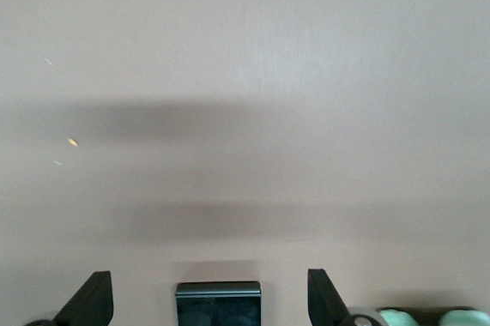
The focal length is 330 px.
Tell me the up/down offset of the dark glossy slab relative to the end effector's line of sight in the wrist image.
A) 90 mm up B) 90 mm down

B

